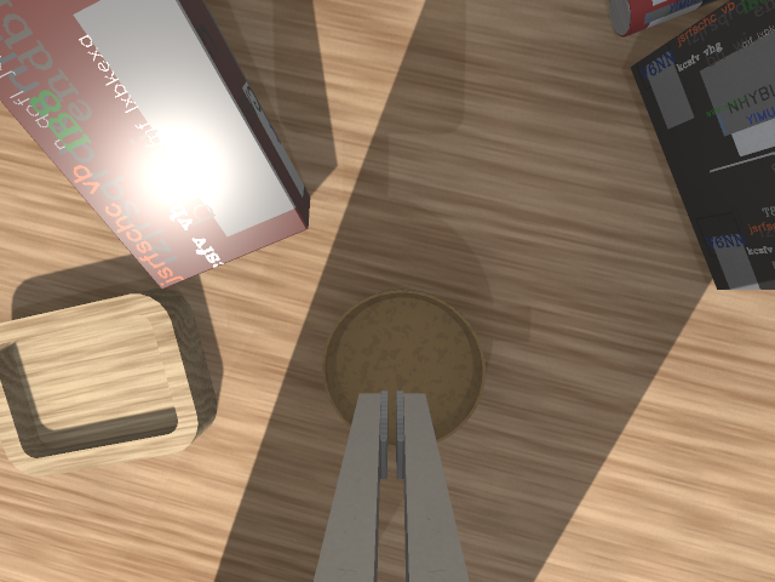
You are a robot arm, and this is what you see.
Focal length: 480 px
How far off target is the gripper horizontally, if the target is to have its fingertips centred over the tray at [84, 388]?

roughly 11 centimeters

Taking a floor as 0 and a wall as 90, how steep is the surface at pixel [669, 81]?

roughly 73°

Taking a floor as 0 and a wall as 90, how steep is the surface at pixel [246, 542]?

roughly 0°

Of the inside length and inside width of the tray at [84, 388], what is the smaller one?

roughly 4 centimeters

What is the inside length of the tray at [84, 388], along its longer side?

roughly 6 centimeters

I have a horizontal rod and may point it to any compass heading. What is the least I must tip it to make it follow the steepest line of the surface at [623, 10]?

roughly 89°

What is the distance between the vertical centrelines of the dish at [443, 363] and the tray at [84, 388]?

roughly 11 centimeters

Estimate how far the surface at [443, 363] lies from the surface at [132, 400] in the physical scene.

roughly 11 centimeters

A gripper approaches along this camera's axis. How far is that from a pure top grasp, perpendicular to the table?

roughly 9°

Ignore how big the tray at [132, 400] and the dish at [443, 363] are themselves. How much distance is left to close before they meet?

roughly 4 centimeters

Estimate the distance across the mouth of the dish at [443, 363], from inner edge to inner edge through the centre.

roughly 5 centimeters

